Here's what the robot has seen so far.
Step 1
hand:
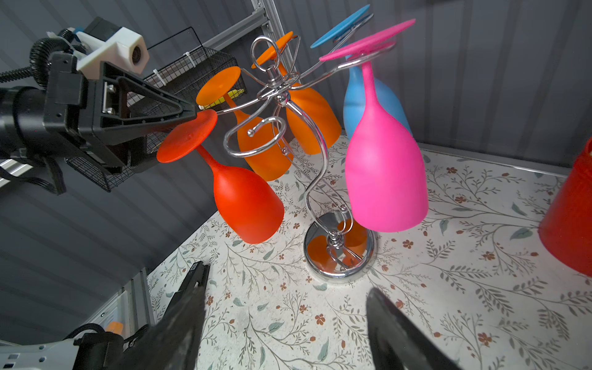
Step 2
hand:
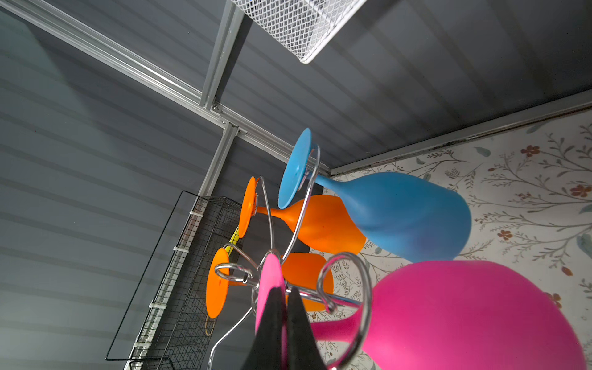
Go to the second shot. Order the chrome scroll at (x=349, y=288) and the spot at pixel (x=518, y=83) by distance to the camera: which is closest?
The spot at pixel (x=518, y=83)
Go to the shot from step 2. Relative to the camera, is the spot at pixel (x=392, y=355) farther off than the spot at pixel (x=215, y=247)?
No
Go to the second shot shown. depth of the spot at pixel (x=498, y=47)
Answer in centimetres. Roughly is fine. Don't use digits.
Twenty-nine centimetres
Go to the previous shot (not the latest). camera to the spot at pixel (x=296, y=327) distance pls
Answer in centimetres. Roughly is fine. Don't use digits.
Thirty-six centimetres
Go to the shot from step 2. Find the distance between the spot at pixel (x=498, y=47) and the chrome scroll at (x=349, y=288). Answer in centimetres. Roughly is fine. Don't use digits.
Forty-nine centimetres
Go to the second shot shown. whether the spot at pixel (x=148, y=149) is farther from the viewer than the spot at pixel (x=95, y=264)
Yes
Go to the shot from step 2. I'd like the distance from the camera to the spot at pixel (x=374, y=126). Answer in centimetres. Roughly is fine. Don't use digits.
Fifty-one centimetres
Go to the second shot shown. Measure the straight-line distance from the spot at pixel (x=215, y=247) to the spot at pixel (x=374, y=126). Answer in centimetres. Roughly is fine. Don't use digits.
Fifty-two centimetres
